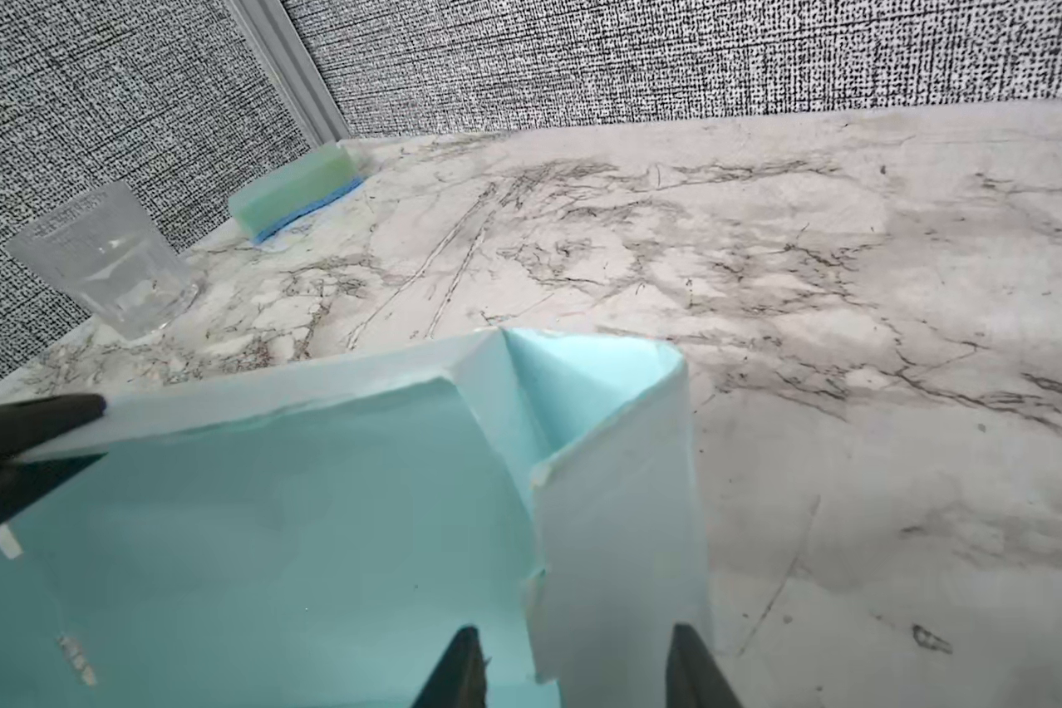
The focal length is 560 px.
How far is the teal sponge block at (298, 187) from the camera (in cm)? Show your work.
Real size ≈ 11.0 cm
Edges: (239, 221), (351, 158)
Apparent size = sqrt((351 - 239)^2 + (221 - 158)^2) = 129 px
Depth = focal length * real size / apparent size = 560 * 11.0 / 129 = 47.8 cm
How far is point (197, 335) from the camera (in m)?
0.41
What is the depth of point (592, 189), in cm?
37.3
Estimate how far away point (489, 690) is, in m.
0.15
